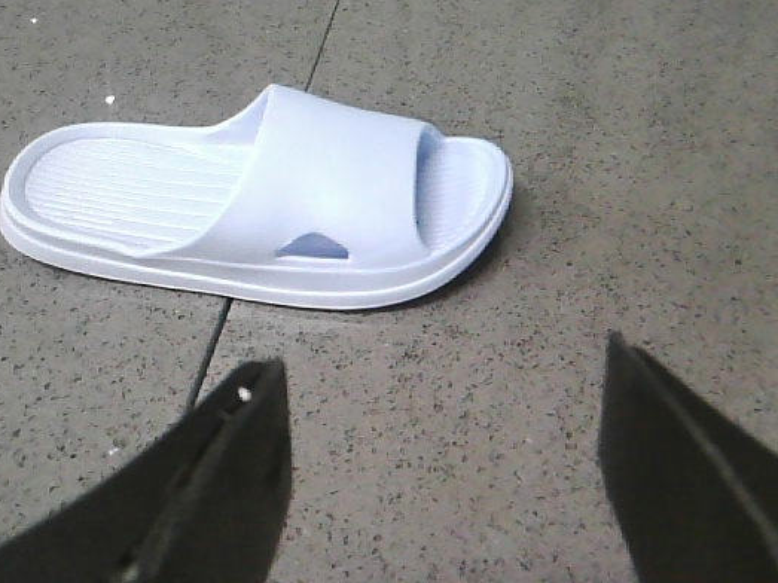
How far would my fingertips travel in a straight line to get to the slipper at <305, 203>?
The fingertips are 20.9cm from the slipper at <305, 203>.

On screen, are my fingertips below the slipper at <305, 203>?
Yes.

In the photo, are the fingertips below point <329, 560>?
No.

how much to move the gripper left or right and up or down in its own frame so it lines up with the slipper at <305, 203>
It's 5.7cm left and 3.7cm down in the gripper's frame.

